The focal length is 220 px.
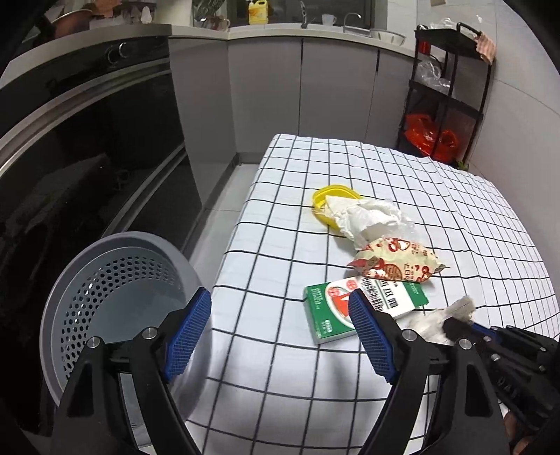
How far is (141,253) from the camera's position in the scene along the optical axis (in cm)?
24.4

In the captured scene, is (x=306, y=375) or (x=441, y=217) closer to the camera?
(x=306, y=375)

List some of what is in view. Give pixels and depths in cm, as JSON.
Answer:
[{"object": "grey basket", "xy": [105, 280], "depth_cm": 24.7}, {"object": "checked tablecloth", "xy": [280, 210], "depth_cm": 29.4}]

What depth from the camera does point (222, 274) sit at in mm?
222

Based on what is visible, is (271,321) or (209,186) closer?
(271,321)

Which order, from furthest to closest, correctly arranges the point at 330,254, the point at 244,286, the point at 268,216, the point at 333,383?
the point at 268,216 → the point at 330,254 → the point at 244,286 → the point at 333,383

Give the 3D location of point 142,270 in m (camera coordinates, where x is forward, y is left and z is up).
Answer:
(0.270, 0.206, -0.056)

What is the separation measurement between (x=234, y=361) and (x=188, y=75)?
30.35 inches

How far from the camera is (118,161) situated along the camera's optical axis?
0.347 meters

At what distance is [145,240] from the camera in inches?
8.76

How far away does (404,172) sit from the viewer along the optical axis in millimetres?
379

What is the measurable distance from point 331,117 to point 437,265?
990mm

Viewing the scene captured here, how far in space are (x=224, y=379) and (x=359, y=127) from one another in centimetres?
114.5

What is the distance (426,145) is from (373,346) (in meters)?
0.894

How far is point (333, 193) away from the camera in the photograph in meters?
0.304

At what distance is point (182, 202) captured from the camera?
0.664m

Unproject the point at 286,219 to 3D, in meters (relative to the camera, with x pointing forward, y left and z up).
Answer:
(0.281, -0.008, 0.018)

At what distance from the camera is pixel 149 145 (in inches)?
17.35
